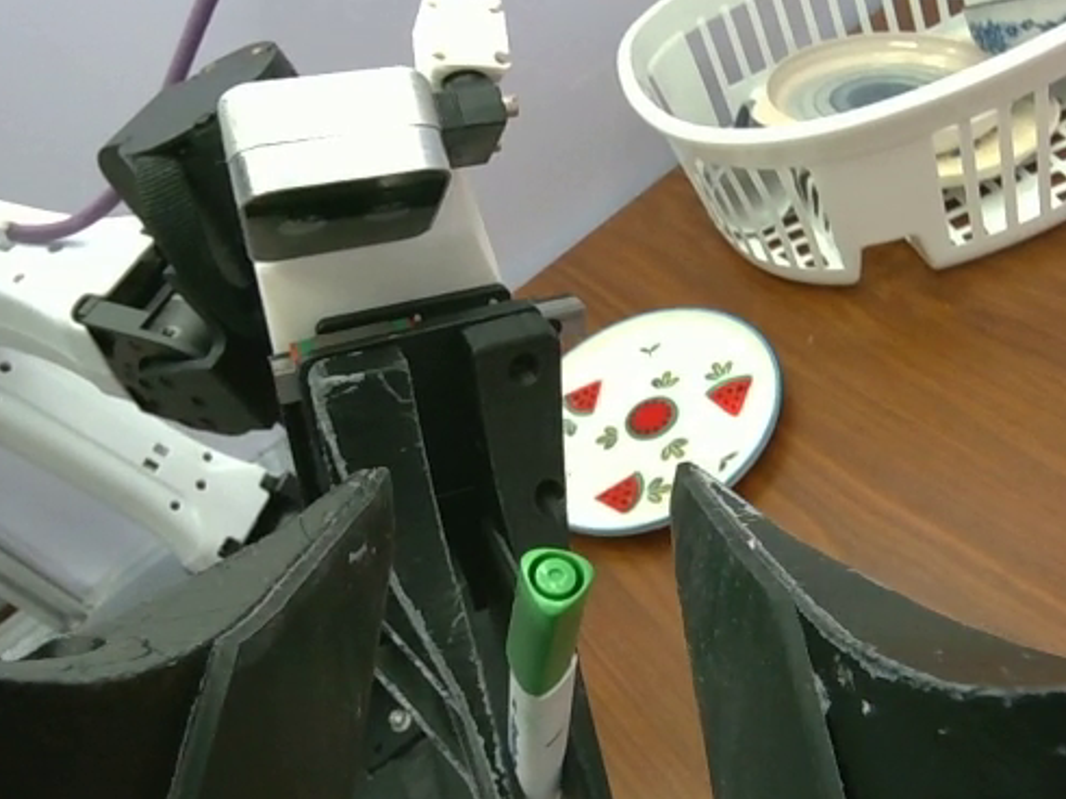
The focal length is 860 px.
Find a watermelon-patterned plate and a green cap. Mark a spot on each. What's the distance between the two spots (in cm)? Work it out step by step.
Watermelon-patterned plate: pixel (676, 385), depth ≈ 63.1 cm
Green cap: pixel (554, 576), depth ≈ 13.7 cm
Difference across the image ≈ 10.4 cm
Depth difference = 63.1 − 13.7 = 49.4 cm
Total distance = √(difference across the image² + depth difference²) = √(10.4² + 49.4²) = 50.5 cm
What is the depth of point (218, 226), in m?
0.249
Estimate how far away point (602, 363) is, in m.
0.685
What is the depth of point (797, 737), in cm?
7.7
